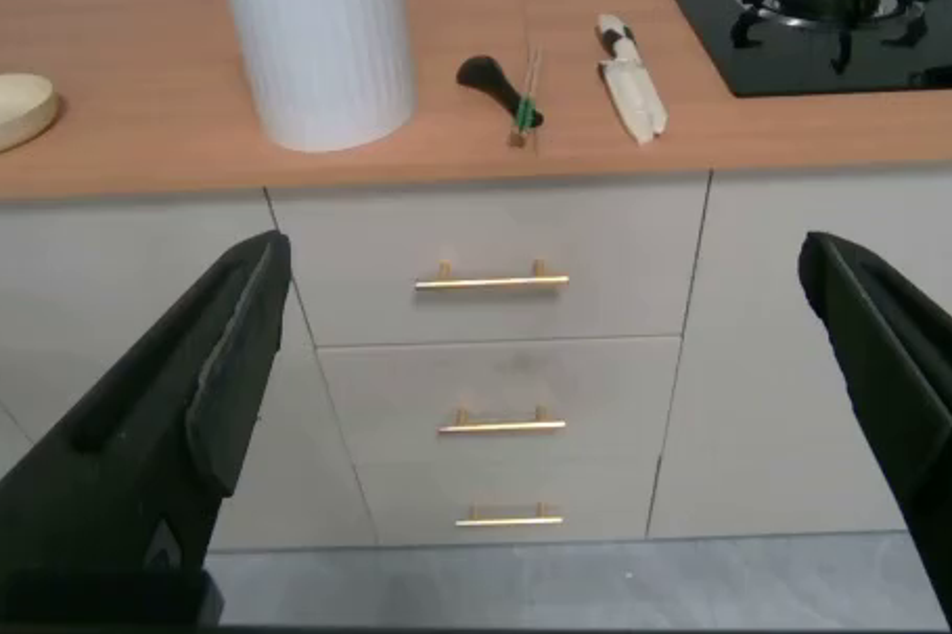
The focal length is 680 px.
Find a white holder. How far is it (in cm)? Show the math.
Position in the image: (310, 17)
Opposite edges: (237, 27), (402, 0)
Apparent span = √((402 - 237)² + (27 - 0)²) = 167 px
Physical span ≈ 12.8 cm
Distance = focal length × physical span / apparent span = 680 × 12.8 / 167 = 52.1 cm
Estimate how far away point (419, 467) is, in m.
0.843
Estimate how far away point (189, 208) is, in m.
0.591
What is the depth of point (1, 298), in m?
0.673
